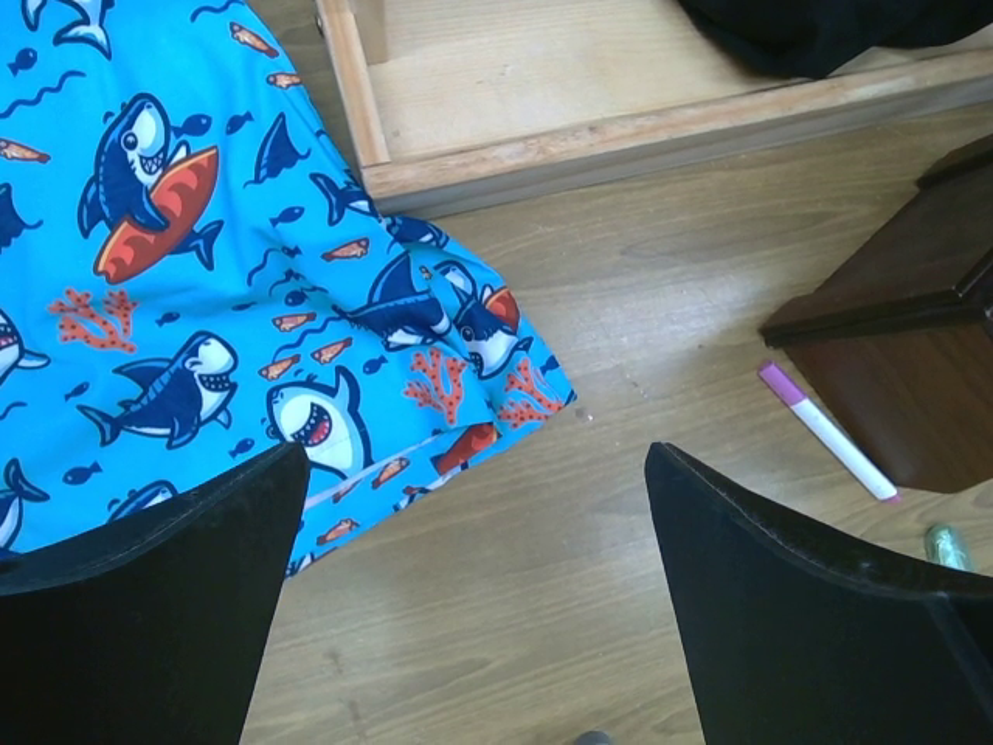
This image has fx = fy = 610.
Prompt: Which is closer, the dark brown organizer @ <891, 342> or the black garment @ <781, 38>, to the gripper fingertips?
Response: dark brown organizer

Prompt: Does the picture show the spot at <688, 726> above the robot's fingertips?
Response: no

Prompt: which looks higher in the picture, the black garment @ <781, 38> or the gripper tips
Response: the black garment @ <781, 38>

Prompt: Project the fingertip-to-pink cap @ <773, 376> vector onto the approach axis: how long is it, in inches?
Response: 6.4

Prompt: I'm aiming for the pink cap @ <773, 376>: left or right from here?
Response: right

